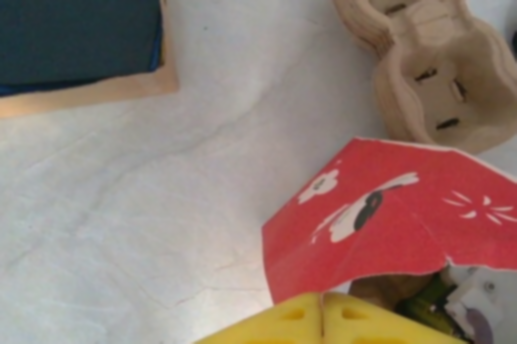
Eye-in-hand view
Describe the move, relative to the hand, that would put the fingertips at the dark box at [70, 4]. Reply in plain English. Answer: 191 millimeters to the left, 44 millimeters up and 265 millimeters forward, relative to the hand.
